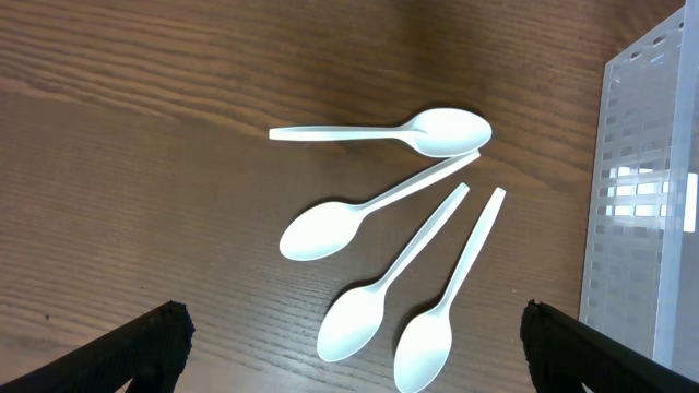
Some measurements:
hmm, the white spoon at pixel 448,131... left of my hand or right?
I'd say right.
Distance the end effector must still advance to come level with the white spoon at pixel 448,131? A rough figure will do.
Approx. 19 cm.
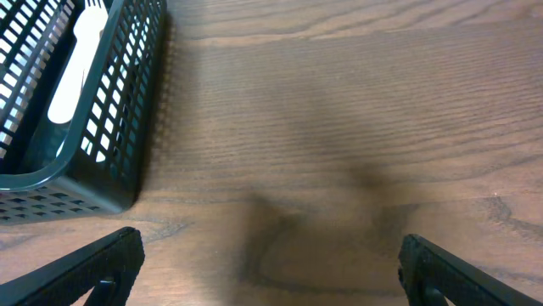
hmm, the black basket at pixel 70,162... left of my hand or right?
I'd say left.
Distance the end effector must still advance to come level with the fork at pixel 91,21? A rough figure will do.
Approx. 27 cm.
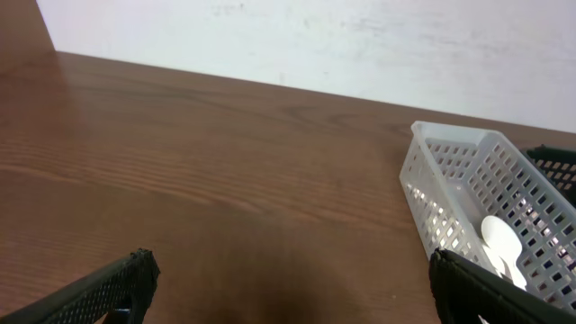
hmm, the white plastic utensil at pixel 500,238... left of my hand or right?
I'd say right.
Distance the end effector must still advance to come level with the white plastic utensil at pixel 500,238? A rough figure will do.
Approx. 19 cm.
